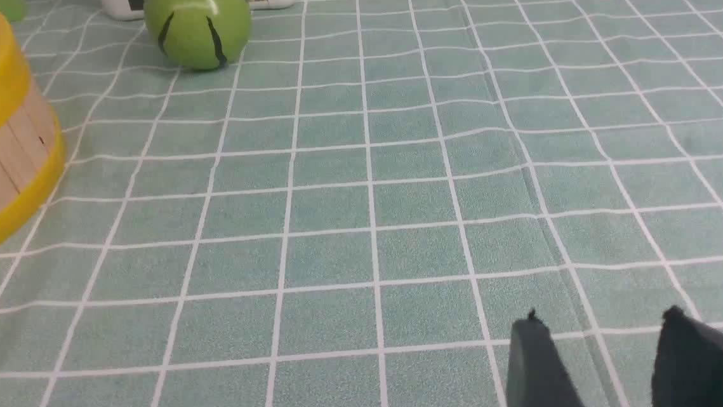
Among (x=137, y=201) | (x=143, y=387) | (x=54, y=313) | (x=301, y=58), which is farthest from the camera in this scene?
(x=301, y=58)

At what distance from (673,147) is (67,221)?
0.362 meters

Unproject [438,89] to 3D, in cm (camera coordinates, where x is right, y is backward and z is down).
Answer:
(5.6, -41.9, -8.2)

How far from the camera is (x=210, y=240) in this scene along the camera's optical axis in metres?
0.318

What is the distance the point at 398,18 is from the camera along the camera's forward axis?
20.15 inches

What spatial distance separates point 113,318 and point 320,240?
0.108m

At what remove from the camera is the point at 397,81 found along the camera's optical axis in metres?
0.432

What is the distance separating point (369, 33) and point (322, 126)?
5.46 inches

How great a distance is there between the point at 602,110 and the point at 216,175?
0.257m

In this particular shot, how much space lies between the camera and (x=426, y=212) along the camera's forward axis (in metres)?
0.323

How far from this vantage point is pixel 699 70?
0.415 m

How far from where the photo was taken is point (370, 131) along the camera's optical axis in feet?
1.265

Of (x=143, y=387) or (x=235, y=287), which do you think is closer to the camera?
(x=143, y=387)

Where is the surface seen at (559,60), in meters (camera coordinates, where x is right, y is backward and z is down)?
(0.151, -0.439, -0.109)

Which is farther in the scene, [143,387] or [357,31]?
[357,31]

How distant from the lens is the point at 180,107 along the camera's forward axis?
422mm

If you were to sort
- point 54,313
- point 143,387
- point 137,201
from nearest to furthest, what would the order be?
point 143,387 → point 54,313 → point 137,201

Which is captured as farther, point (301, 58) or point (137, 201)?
point (301, 58)

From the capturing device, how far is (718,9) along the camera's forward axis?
0.486 m

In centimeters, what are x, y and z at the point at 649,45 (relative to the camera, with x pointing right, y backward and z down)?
(22.3, -44.6, -12.2)

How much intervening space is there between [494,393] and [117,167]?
269 millimetres

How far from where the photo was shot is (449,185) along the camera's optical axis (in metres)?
0.339

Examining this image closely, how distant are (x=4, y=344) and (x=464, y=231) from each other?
0.231 metres
